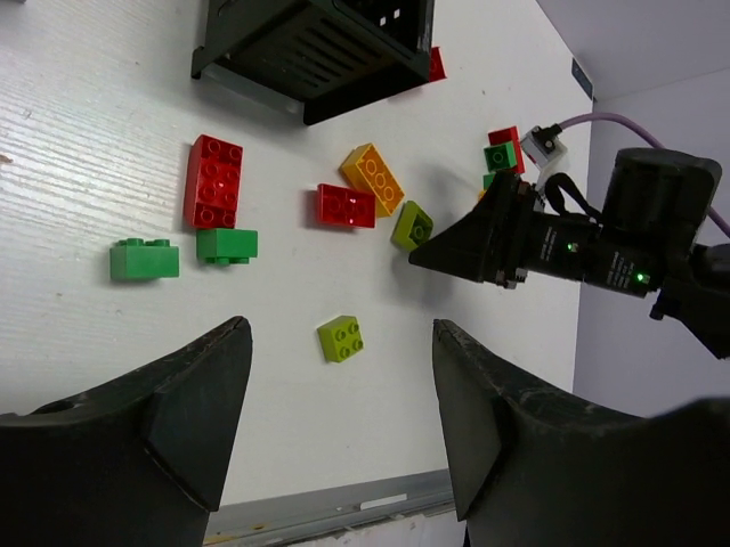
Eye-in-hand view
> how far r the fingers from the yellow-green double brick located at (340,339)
241 millimetres.
